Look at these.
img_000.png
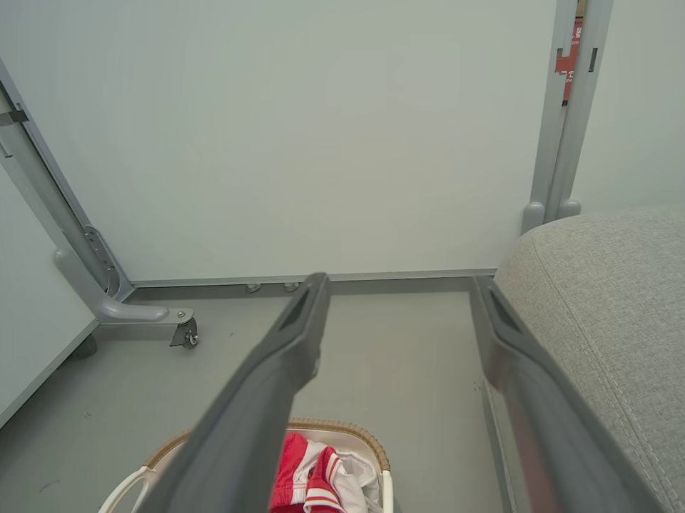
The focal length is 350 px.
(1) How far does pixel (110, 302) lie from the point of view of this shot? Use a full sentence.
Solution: The camera sees pixel (110, 302) at a depth of 0.842 metres.
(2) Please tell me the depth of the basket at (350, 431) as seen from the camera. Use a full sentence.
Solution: From the viewpoint of this photo, the basket at (350, 431) is 0.424 metres away.
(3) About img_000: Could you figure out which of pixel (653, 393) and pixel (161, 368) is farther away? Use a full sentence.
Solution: Seen from the camera, of pixel (653, 393) and pixel (161, 368) the further one is pixel (161, 368).
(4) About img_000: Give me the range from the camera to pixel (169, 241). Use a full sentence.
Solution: The scene depth at pixel (169, 241) is 0.874 metres.
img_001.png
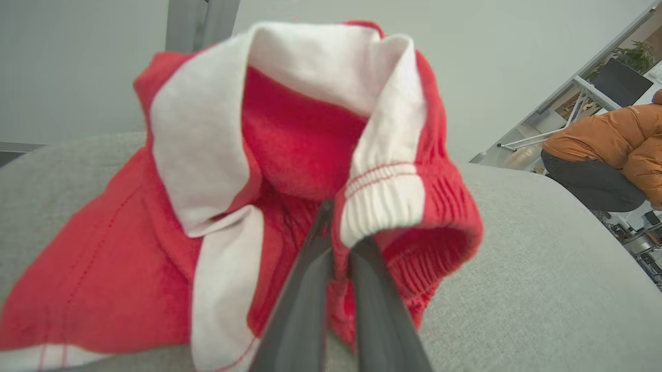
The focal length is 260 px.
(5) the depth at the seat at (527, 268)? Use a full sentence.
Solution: Relative to the camera, the seat at (527, 268) sits at a depth of 0.235 metres.
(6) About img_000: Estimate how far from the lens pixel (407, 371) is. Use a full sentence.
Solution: Relative to the camera, pixel (407, 371) sits at a depth of 0.669 metres.
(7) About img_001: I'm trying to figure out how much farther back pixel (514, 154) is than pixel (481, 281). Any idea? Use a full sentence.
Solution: Compared with pixel (481, 281), pixel (514, 154) is farther from the lens by 1.825 metres.
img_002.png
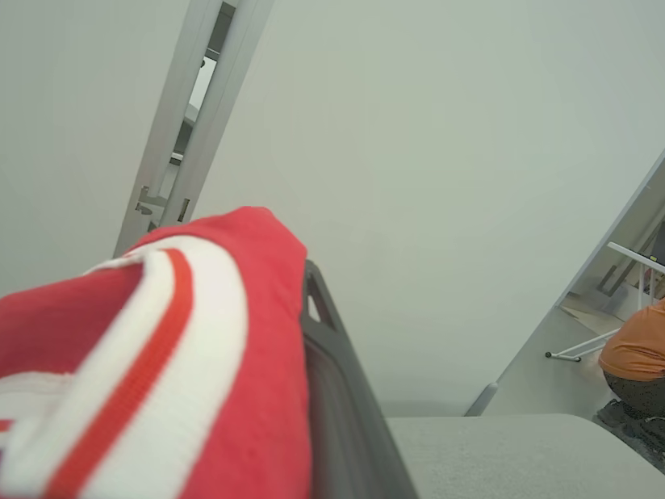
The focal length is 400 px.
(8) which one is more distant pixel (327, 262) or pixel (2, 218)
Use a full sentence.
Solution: Of the pair pixel (327, 262) and pixel (2, 218), the one farther out is pixel (327, 262).
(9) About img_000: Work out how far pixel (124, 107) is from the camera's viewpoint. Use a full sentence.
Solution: The distance between the lens and pixel (124, 107) is 0.720 metres.
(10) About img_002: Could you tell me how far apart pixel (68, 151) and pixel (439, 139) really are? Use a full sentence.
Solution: The estimated distance from pixel (439, 139) to pixel (68, 151) is 0.543 metres.
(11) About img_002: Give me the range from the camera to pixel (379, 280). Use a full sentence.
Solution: The camera sees pixel (379, 280) at a depth of 0.755 metres.
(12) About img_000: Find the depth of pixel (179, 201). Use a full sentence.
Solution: Relative to the camera, pixel (179, 201) sits at a depth of 0.811 metres.
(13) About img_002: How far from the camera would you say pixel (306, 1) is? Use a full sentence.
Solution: From the lens, pixel (306, 1) is about 0.490 metres away.
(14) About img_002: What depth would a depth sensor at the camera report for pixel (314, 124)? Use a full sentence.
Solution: Pixel (314, 124) has a depth from the camera of 0.566 metres.
